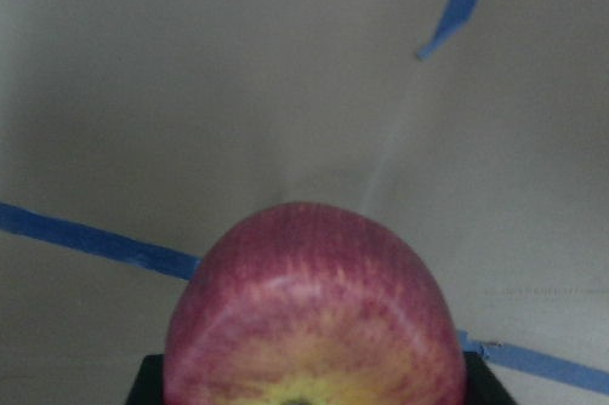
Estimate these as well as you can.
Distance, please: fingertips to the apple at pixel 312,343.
4.1 cm in a straight line.
